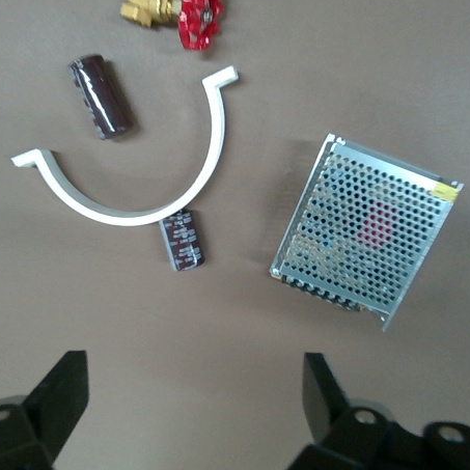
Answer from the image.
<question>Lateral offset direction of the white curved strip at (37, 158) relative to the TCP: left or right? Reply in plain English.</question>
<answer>Relative to the gripper, the white curved strip at (37, 158) is on the left.</answer>
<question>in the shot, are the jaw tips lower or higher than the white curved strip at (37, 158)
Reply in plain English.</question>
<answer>The jaw tips are lower in the shot.</answer>
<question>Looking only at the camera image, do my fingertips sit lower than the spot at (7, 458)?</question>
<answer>No.</answer>
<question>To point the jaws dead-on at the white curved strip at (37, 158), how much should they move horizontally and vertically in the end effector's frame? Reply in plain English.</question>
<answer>The sideways and vertical offset from the gripper's axis to the white curved strip at (37, 158) is 0.141 metres to the left and 0.103 metres up.</answer>
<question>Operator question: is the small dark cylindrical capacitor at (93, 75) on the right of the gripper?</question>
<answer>No</answer>
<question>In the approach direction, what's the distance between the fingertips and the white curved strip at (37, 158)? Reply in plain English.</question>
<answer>Counting only the direction the gripper points, the white curved strip at (37, 158) is ahead of the jaw tips by 0.177 metres.</answer>
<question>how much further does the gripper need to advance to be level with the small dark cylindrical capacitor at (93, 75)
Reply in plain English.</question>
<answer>Looking down the gripper's axis, the fingertips are behind the small dark cylindrical capacitor at (93, 75) by 0.162 metres.</answer>
